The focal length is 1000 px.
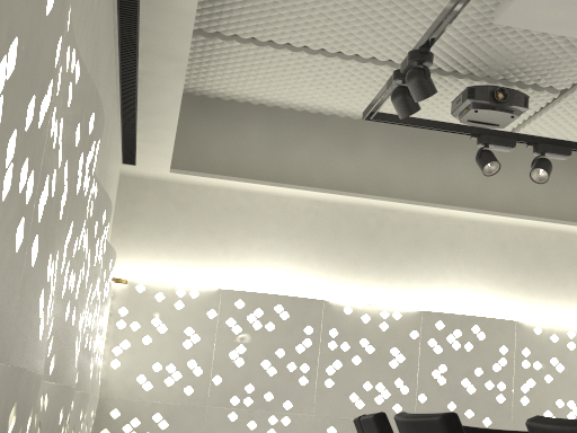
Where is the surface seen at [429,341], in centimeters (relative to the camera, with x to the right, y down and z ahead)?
(86, 76, 607)

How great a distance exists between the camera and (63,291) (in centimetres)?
251

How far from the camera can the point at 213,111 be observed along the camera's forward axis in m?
6.13

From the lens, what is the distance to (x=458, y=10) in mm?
3251

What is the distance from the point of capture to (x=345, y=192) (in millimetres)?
5911

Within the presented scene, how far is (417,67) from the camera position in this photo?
11.9 ft

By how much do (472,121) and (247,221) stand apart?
164 centimetres

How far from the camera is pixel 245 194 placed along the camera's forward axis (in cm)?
606

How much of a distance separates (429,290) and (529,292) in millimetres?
651

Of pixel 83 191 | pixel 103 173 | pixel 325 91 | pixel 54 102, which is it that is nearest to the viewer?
pixel 54 102

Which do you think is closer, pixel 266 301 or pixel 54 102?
pixel 54 102

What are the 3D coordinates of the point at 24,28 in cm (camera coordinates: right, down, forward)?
(-31, -22, 121)

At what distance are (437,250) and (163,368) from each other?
1793 mm

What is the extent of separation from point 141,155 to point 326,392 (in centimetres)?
170

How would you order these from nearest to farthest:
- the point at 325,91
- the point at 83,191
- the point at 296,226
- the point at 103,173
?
the point at 83,191
the point at 103,173
the point at 325,91
the point at 296,226

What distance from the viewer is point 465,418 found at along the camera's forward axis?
5889mm

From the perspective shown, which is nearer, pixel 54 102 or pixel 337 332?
pixel 54 102

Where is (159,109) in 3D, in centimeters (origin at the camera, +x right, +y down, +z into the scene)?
(-58, -48, 458)

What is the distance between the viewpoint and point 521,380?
19.6ft

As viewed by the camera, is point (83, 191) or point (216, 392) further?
point (216, 392)

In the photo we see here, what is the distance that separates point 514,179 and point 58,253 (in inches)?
185

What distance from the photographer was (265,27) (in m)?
4.70

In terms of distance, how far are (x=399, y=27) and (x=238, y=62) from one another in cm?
106
